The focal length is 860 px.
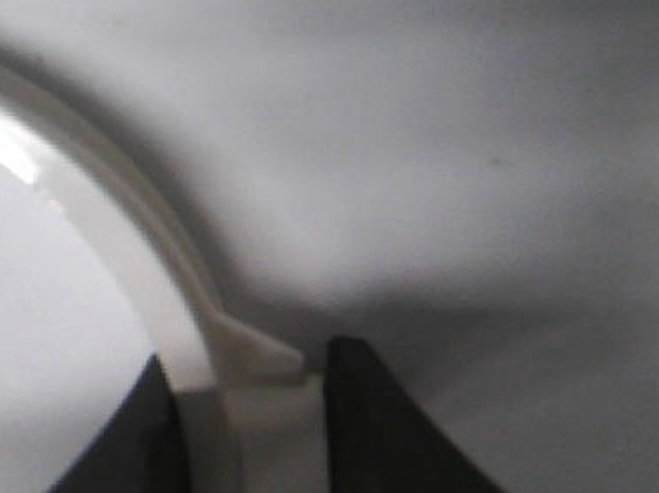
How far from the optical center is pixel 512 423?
136 mm

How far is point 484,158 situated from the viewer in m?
0.127

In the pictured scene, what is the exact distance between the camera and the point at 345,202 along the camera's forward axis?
127 mm

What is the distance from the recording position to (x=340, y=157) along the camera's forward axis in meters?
0.126

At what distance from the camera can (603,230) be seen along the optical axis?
0.130 metres

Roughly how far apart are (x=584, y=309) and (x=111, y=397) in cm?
7.2

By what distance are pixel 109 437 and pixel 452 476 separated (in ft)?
0.113

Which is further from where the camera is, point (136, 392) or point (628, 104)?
point (628, 104)

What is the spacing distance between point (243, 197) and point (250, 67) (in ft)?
0.062

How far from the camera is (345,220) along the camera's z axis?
5.03 inches

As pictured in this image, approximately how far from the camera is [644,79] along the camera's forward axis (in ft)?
0.412

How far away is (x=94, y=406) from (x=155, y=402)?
40 millimetres

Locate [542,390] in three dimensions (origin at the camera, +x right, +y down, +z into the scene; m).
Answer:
(0.031, 0.021, 0.135)

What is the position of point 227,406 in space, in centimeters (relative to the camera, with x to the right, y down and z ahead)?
(-1.4, 2.1, 11.7)

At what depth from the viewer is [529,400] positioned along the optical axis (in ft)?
0.444

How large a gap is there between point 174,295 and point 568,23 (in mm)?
66

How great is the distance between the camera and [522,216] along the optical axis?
12.9 cm

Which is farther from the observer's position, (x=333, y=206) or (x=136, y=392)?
(x=333, y=206)

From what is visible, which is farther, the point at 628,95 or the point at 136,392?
the point at 628,95

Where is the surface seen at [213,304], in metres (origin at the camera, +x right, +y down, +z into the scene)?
(-0.016, 0.008, 0.121)

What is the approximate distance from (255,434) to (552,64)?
66mm
